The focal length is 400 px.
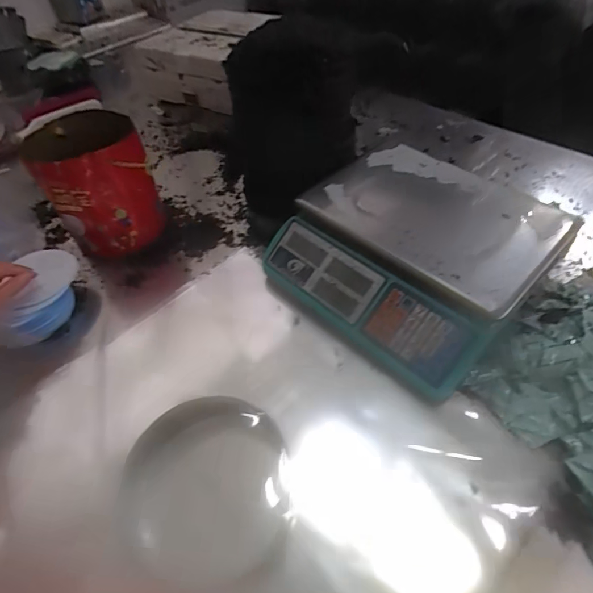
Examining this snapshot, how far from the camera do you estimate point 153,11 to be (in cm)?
146.9

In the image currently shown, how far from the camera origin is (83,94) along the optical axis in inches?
41.84

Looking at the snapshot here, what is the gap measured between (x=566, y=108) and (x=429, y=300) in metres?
1.126

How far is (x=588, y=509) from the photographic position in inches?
15.97

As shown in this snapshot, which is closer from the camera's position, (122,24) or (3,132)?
(3,132)

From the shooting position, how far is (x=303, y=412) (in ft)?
1.658

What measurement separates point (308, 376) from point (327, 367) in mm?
27

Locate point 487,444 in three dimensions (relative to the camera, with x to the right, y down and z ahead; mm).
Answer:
(214, 166, 446)

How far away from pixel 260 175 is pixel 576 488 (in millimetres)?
729

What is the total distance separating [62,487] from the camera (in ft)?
1.704

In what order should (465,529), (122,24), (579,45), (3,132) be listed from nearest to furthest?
(465,529)
(3,132)
(579,45)
(122,24)

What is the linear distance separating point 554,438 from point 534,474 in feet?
0.159

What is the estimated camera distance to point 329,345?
1.779 feet

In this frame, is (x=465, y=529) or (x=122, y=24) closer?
(x=465, y=529)

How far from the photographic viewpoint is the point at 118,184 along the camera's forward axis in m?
0.594

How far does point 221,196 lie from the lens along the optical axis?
0.775 m

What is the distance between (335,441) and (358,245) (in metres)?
0.252

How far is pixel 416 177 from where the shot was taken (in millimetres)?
613

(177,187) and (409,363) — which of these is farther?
(177,187)

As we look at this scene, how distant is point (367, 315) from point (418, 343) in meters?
0.074

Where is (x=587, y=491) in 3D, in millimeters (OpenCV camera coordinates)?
(302, 202, 413)

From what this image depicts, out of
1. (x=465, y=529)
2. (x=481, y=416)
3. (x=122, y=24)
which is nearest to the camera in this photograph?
(x=465, y=529)

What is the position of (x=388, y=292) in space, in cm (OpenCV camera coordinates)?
(11.9, -0.5, 51.4)
